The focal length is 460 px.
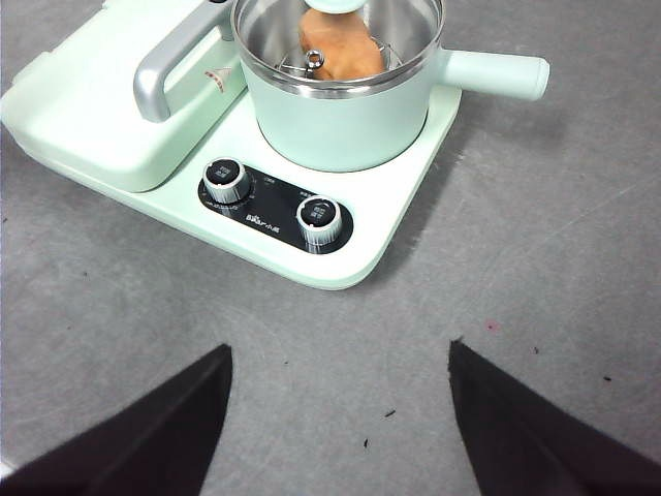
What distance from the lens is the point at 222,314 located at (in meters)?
0.39

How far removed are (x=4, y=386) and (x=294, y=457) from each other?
9.34 inches

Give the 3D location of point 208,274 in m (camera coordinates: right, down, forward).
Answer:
(-0.114, 0.024, 0.408)

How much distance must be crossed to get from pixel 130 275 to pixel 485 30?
476 mm

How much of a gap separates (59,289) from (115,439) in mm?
388

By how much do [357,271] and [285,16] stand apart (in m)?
0.22

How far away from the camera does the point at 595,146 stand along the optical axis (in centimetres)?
45.9

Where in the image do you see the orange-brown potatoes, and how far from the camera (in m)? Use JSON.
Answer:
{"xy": [341, 47], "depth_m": 0.346}

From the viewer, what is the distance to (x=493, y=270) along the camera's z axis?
0.40 m

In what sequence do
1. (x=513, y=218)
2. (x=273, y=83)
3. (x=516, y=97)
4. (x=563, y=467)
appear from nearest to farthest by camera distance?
(x=563, y=467), (x=273, y=83), (x=516, y=97), (x=513, y=218)

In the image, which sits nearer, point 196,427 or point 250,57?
point 196,427

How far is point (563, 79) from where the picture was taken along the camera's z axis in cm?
50.8

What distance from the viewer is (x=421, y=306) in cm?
38.4

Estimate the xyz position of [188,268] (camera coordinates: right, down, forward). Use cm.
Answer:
(-13.3, 1.9, 41.2)

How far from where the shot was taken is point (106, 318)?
391 millimetres

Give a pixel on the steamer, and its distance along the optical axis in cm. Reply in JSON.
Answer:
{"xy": [341, 124], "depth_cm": 33.9}

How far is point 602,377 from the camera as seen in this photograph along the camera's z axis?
0.35 m

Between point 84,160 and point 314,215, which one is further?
point 84,160

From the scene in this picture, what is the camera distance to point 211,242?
0.38 meters
